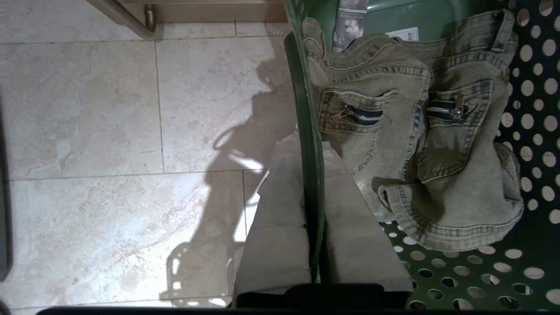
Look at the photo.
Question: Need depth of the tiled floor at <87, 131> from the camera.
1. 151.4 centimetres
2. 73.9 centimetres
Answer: 2

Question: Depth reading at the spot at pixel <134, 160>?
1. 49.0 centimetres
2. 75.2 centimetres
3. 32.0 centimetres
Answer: 2

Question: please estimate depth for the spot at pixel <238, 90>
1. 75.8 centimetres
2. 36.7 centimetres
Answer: 1

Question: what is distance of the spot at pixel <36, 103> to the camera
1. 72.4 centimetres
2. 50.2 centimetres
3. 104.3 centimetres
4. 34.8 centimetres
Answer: 1

